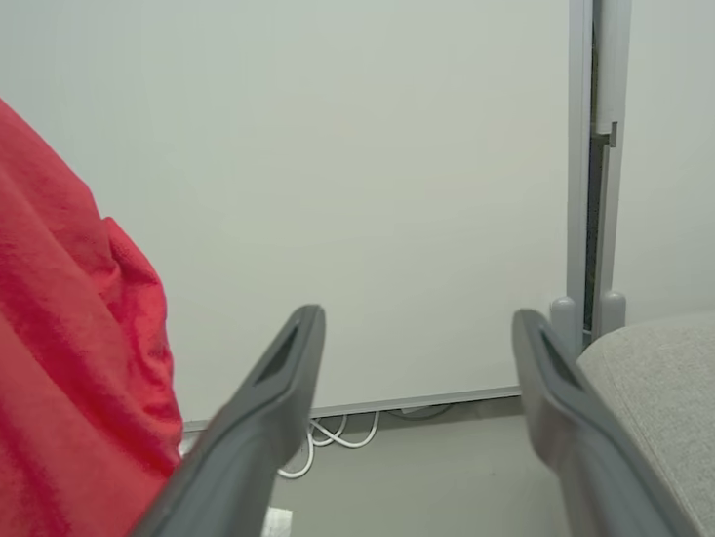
Tell me how far into the scene the spot at (18, 94) sits, measured from the camera. (Unit: centimeters) Answer in JSON.
Answer: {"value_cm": 69.5}
From this vantage point, how far off is the spot at (56, 369)? (Unit: centimeters) Answer in JSON.
Answer: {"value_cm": 17.6}
i need the depth for the spot at (249, 31)
(Unit: centimeters) Answer in JSON.
Answer: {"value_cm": 63.6}
What's the depth to the spot at (141, 40)? (Unit: centimeters) Answer in JSON.
Answer: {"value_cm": 65.4}
distance from camera to the spot at (649, 390)? (Unit: centimeters) Answer in JSON.
Answer: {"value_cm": 34.3}
the depth at the spot at (394, 81)? (Unit: centimeters) Answer in JSON.
Answer: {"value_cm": 63.7}
Can you estimate how far the spot at (141, 40) is from the spot at (18, 94)? (Unit: centimeters) Answer in JSON.
Answer: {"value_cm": 19.2}
Now find how far the spot at (56, 369) is from the spot at (574, 306). (Unit: centimeters) Answer in JSON.
Answer: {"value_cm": 70.7}
